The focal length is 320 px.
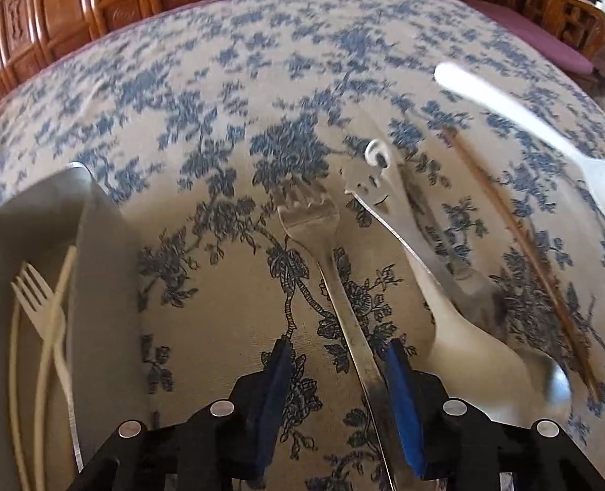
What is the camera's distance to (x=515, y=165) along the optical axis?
0.184 metres

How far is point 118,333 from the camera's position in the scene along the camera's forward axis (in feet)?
0.376

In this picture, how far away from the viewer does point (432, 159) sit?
18.5 centimetres

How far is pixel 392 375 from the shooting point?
9.6cm

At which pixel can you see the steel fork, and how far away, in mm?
(335,275), 147 mm

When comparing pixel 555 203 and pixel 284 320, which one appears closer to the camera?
pixel 284 320

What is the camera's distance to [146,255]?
160 millimetres

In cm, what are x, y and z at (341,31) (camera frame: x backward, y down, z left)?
(-30.4, -25.0, -3.6)

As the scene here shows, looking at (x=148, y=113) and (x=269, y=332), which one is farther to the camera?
(x=148, y=113)

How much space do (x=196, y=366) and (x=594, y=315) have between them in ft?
0.720

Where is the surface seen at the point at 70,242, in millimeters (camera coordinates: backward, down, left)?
(-162, -5, 148)

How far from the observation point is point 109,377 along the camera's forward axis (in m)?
0.096

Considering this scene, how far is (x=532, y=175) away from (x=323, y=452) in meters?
0.219

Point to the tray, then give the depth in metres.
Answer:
[103, 249], 0.118 metres

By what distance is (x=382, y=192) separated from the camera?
14.5 cm

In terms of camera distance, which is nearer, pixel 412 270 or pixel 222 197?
pixel 412 270

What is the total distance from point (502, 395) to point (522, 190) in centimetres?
14.4

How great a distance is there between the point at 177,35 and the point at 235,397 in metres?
0.451

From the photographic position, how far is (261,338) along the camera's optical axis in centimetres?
13.4
